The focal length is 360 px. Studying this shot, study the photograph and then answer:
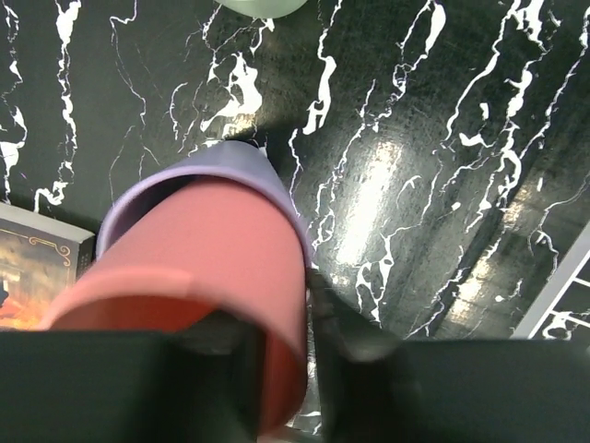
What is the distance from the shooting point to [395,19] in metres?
0.226

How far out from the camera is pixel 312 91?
0.244m

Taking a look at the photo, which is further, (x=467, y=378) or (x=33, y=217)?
(x=33, y=217)

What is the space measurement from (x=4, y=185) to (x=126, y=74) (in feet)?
0.458

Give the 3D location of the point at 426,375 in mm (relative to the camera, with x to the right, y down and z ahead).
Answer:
(12, 14, 34)

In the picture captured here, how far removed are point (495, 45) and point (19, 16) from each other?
0.314 meters

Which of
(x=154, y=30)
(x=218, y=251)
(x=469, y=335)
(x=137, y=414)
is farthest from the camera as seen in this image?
(x=469, y=335)

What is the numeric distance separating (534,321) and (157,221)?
24.7 centimetres

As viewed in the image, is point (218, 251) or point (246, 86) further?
point (246, 86)

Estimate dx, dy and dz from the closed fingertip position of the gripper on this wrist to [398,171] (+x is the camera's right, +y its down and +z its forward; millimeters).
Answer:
(76, -58, 110)

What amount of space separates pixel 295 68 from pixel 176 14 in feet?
0.278

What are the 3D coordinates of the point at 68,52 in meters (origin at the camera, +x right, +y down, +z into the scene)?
(-0.157, -0.119, 0.244)

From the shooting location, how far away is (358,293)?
296 mm

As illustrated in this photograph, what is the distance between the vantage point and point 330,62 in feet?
0.777

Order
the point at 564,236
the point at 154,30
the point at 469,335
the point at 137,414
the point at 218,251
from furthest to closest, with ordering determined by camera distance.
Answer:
the point at 469,335
the point at 564,236
the point at 154,30
the point at 218,251
the point at 137,414

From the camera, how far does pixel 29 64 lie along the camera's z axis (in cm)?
24.9

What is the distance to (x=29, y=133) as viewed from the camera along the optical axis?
266mm

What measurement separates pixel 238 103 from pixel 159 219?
16.8 cm

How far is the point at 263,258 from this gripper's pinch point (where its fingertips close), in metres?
0.052

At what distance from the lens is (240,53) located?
0.782 ft

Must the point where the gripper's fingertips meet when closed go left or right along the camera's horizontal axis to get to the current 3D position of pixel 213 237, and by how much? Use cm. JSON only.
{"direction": "left", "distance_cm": 2.0}

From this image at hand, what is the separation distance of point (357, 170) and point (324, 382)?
0.635 feet

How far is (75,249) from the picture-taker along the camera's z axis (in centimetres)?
27.5

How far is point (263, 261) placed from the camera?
0.098 meters

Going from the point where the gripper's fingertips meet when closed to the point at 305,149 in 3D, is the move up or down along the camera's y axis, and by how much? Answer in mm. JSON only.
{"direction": "up", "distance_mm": 74}

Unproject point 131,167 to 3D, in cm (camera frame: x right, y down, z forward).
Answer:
(-12.5, -4.3, 27.0)

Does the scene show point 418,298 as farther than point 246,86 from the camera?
Yes
